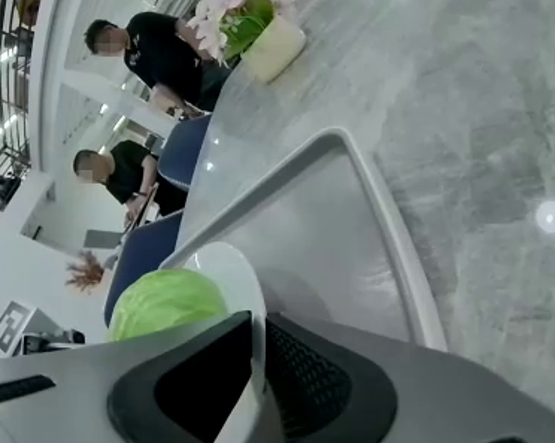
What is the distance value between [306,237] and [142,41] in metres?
1.646

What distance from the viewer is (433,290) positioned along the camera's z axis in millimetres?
105

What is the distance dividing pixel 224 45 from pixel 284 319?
16.38 inches

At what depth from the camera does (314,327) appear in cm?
9.3

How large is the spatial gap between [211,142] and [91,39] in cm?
130.3

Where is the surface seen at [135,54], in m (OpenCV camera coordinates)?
(-0.909, -1.078, 1.067)

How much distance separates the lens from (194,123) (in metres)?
0.781

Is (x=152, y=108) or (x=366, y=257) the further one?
(x=152, y=108)

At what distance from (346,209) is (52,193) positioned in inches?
217.50

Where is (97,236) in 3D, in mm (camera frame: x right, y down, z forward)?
(-1044, 102, 1088)

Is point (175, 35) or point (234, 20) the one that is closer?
point (234, 20)

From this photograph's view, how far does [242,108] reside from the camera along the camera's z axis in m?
0.479

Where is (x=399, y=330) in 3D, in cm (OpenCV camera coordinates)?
(6.4, 5.7, 10.6)

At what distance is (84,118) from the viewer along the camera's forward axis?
132.09 inches

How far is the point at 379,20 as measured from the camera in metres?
0.214

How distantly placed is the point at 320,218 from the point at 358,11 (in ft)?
1.142

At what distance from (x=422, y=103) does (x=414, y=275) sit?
130 mm

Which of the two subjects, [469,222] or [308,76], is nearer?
[469,222]

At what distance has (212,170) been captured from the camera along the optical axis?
45.7 centimetres

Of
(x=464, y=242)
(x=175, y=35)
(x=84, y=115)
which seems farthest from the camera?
(x=84, y=115)

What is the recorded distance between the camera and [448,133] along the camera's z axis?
0.124 metres

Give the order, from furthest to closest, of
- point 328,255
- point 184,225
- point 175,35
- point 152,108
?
point 152,108 → point 175,35 → point 184,225 → point 328,255

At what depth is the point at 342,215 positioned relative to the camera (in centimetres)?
15.3
